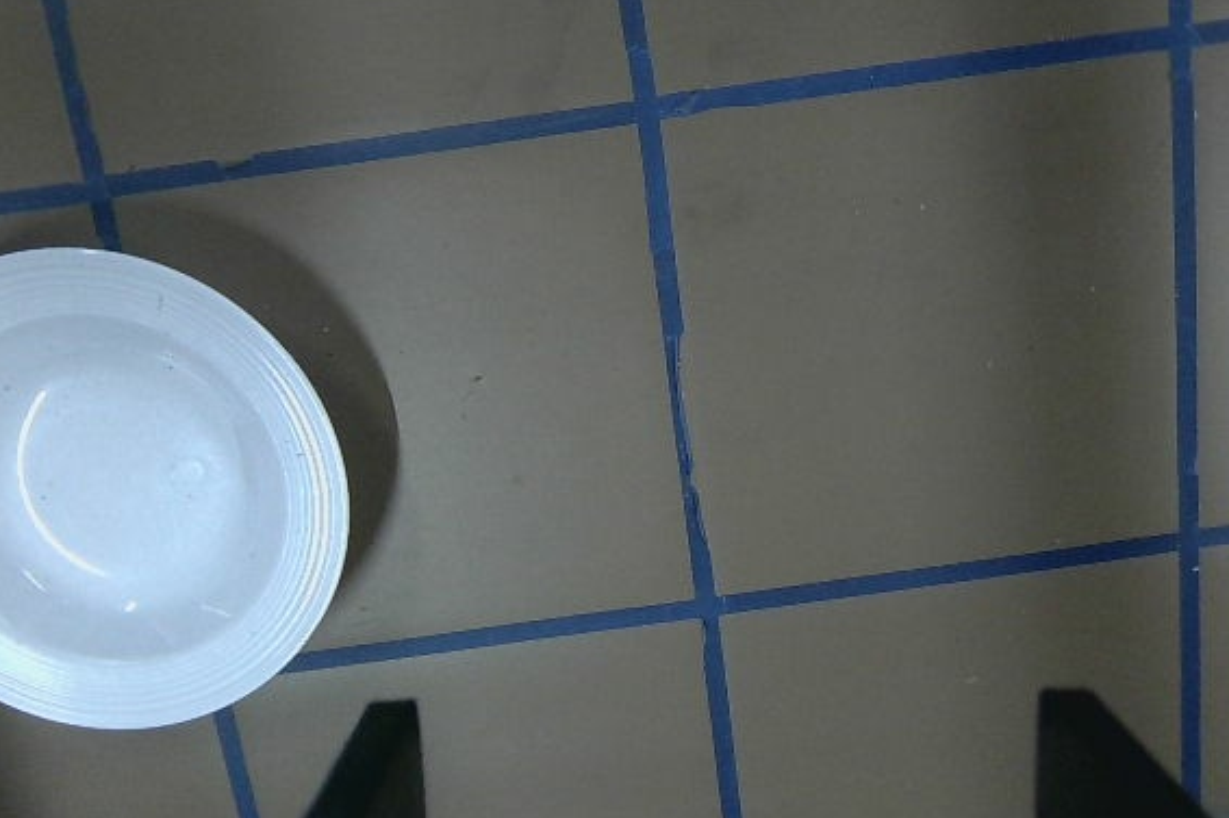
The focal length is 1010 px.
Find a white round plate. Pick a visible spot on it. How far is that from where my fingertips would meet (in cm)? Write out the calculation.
Where the fingertips would meet: pixel (721, 717), depth ≈ 16.0 cm
White round plate: pixel (148, 493), depth ≈ 47.0 cm
Ahead = object depth − fingertip depth = 47.0 − 16.0 = 31.0 cm
Right of the fingertips ≈ -24.4 cm
Down from the fingertips ≈ 0.8 cm
Total distance = √(ahead² + right² + down²) = √(31.0² + (-24.4)² + 0.8²) = 39.5 cm
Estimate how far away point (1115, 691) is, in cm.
51.3
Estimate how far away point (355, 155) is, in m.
0.446
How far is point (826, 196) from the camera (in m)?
0.455
